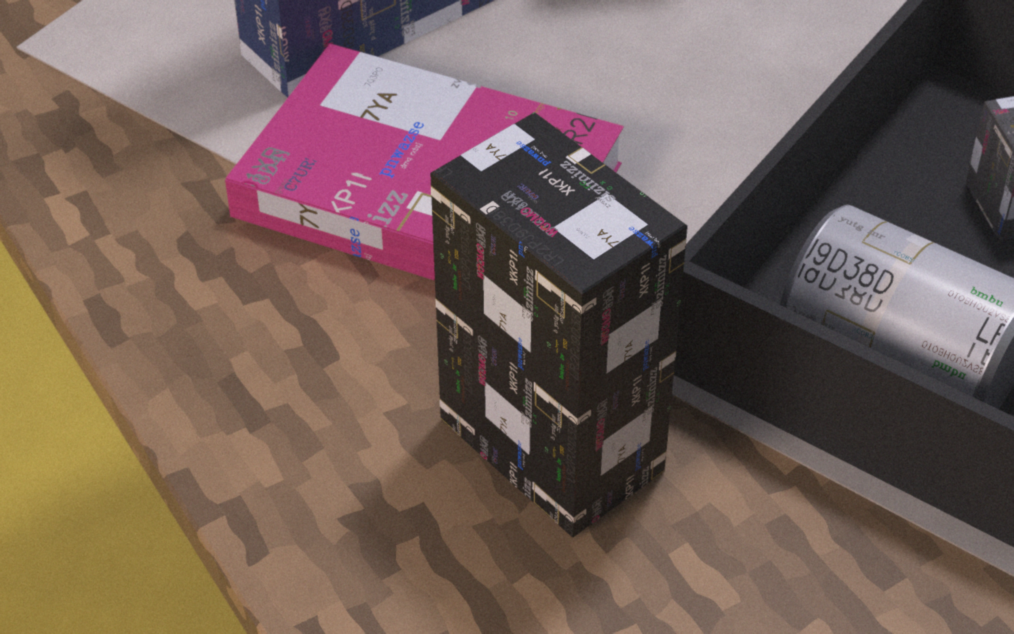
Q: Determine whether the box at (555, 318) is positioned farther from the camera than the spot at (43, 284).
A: no
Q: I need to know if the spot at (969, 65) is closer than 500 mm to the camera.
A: no
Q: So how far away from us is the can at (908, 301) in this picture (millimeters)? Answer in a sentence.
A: It's about 915 mm away.
